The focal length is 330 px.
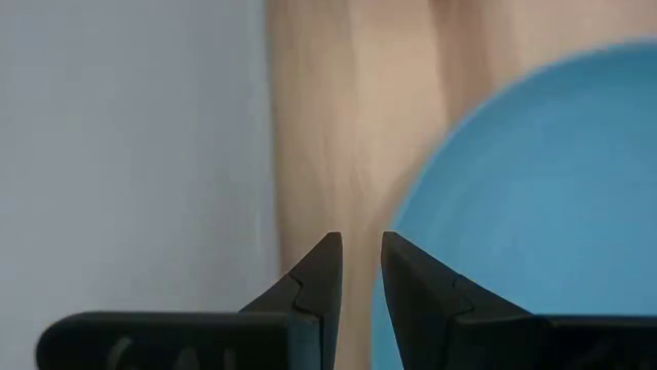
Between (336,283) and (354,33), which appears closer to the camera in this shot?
(336,283)

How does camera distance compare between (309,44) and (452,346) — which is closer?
(452,346)

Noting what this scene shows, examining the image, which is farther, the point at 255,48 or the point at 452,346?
the point at 255,48

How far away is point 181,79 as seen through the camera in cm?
18.8

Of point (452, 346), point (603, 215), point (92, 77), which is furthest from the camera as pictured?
point (92, 77)

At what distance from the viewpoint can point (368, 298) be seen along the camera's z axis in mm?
170

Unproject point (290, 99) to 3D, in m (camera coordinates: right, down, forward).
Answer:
(-0.022, -0.049, 0.186)

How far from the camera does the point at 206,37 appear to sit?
191 millimetres

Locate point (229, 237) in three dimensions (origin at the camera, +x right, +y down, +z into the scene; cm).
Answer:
(-5.2, 2.6, 17.4)

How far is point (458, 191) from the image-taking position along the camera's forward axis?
0.559 feet

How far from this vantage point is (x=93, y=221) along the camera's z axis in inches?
7.10

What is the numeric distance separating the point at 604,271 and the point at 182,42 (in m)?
0.256

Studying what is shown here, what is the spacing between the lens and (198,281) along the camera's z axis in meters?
0.172

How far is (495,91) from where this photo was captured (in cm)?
18.1

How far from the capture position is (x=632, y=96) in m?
0.172

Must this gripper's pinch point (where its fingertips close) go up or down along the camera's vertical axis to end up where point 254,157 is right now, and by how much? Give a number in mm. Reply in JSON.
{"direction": "up", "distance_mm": 34}

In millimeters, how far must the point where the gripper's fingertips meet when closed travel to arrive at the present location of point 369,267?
68

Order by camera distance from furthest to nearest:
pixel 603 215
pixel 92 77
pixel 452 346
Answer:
pixel 92 77 → pixel 603 215 → pixel 452 346

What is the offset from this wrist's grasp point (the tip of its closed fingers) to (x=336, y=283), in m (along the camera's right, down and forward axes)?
(-0.009, 0.003, -0.033)

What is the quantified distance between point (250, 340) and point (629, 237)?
0.207 m

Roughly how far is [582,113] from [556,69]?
2.7 centimetres

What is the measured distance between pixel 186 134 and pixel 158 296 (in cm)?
8.7

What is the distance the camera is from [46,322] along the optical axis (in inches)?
6.86

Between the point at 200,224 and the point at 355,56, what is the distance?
0.413 ft

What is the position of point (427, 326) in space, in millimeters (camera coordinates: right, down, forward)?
(20, 29, 69)

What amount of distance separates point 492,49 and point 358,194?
0.111 metres

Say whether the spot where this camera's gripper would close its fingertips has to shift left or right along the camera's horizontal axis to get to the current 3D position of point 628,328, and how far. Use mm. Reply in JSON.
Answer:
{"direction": "right", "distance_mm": 21}
